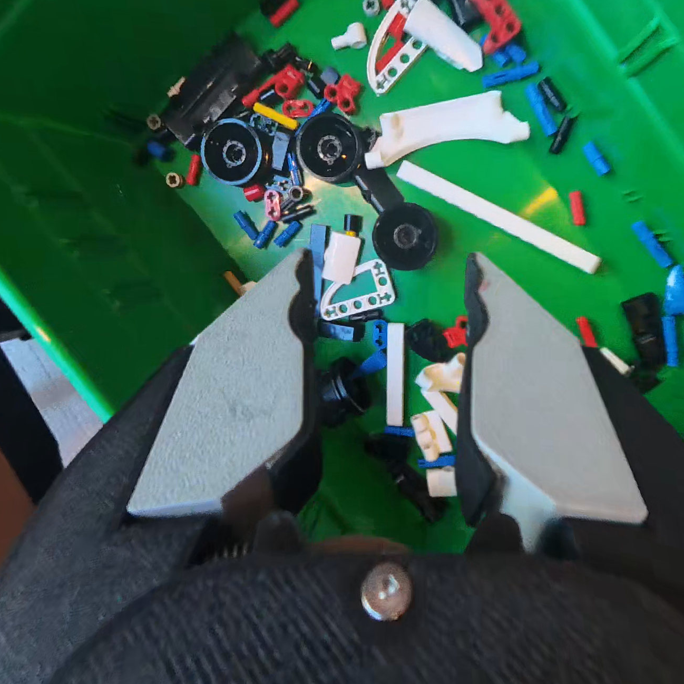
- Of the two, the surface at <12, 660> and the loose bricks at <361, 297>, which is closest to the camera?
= surface at <12, 660>
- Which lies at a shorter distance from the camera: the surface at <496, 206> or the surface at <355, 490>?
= surface at <496, 206>
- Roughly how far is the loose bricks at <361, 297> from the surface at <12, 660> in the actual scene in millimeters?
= 174
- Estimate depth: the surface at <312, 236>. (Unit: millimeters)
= 212
